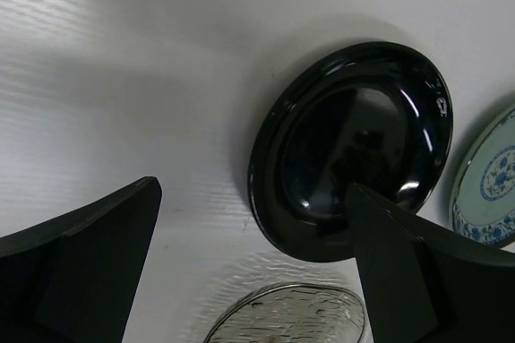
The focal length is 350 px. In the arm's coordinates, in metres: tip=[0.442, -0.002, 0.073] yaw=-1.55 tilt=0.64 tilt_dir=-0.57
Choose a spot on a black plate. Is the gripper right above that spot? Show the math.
Black plate: pixel (364, 117)
Where the gripper would land: (215, 144)
Offset right in the picture ≈ 0.096 m
Offset up in the picture ≈ 0.008 m
Picture right, in the arm's axes = (cos(yaw), sin(yaw)) = (cos(-1.55), sin(-1.55)) = (0.021, -1.000)
Picture up, in the arm's axes = (-sin(yaw), cos(yaw)) = (1.000, 0.021)
Move = offset right × picture right + offset up × picture up = 0.096 × (0.021, -1.000) + 0.008 × (1.000, 0.021) = (0.010, -0.096) m
Goal = tip + move = (0.442, -0.002) + (0.010, -0.096) = (0.452, -0.098) m
Length of the move = √(0.010² + (-0.096)²) = 0.097 m
Lined up (within 0.02 m)? 0.097 ≥ 0.02, so no
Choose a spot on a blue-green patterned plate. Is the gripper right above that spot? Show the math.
Blue-green patterned plate: pixel (501, 198)
Where the gripper would land: (215, 144)
Offset right in the picture ≈ 0.266 m
Offset up in the picture ≈ -0.089 m
Picture right, in the arm's axes = (cos(yaw), sin(yaw)) = (cos(-1.55), sin(-1.55)) = (0.021, -1.000)
Picture up, in the arm's axes = (-sin(yaw), cos(yaw)) = (1.000, 0.021)
Move = offset right × picture right + offset up × picture up = 0.266 × (0.021, -1.000) + (-0.089) × (1.000, 0.021) = (-0.083, -0.268) m
Goal = tip + move = (0.442, -0.002) + (-0.083, -0.268) = (0.359, -0.270) m
Length of the move = √((-0.083)² + (-0.268)²) = 0.281 m
Lined up (within 0.02 m)? 0.281 ≥ 0.02, so no
